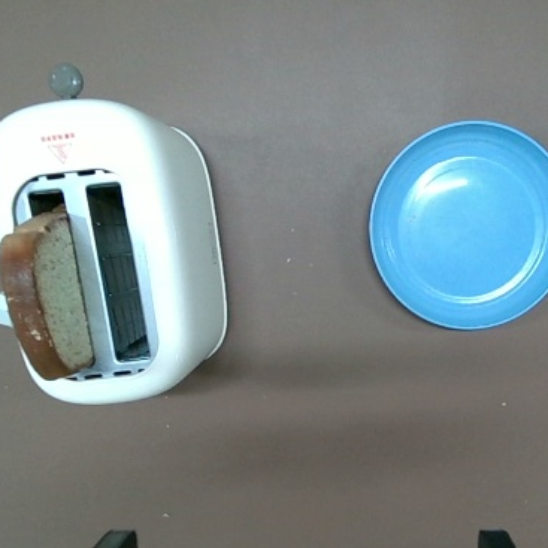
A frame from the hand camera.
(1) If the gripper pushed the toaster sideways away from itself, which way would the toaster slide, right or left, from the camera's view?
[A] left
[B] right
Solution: [A]
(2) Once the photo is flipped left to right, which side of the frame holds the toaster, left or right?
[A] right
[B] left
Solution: [A]
